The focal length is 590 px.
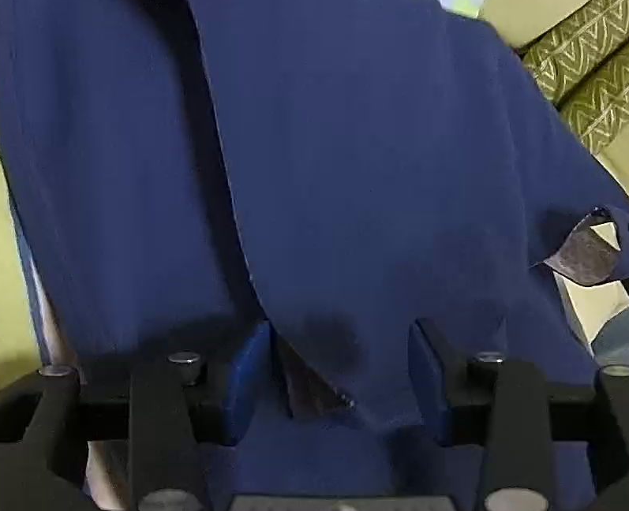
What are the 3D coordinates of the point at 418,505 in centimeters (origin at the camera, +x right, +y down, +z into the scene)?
(1.1, 2.9, 6.3)

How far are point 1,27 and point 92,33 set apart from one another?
0.088ft

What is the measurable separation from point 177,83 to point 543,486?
0.474 feet

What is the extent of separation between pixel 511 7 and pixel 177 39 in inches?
31.70

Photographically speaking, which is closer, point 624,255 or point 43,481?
point 43,481

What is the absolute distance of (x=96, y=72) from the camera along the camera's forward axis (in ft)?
0.49

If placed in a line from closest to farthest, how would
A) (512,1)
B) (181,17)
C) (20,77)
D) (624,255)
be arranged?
(20,77) < (181,17) < (624,255) < (512,1)

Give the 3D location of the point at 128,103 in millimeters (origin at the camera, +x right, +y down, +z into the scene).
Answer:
(-52, -41, 154)

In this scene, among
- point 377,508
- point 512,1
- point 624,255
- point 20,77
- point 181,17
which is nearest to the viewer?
point 377,508

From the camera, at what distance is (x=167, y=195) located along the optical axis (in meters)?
0.16

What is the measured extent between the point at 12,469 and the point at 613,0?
1082mm

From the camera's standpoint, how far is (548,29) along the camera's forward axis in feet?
3.09

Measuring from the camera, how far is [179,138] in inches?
6.40

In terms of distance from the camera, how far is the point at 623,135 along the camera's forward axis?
1.23 metres

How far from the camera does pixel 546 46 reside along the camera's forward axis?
947mm

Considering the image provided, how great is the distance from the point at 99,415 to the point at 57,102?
0.09 m

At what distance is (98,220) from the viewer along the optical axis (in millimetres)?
141

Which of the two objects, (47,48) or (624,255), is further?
(624,255)

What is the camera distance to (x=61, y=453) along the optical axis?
0.08 metres

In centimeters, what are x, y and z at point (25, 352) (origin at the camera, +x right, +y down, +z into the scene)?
(-6.5, 2.3, 12.1)

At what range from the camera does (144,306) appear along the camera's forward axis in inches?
5.71

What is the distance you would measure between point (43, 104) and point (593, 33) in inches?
39.96
